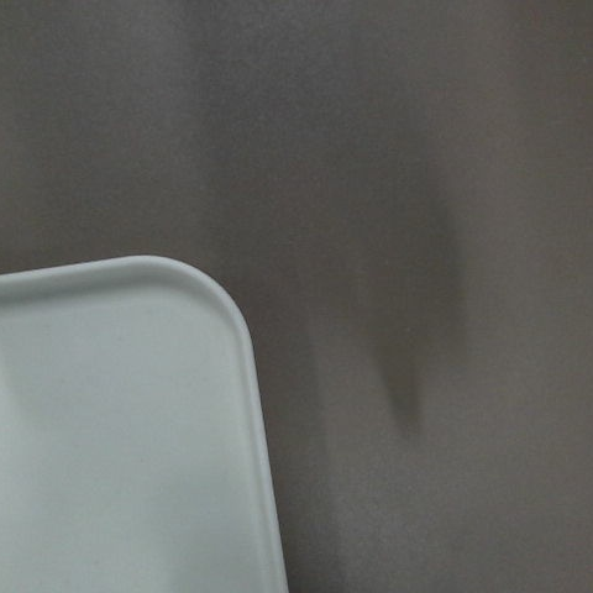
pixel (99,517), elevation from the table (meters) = 0.000
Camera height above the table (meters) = 0.200
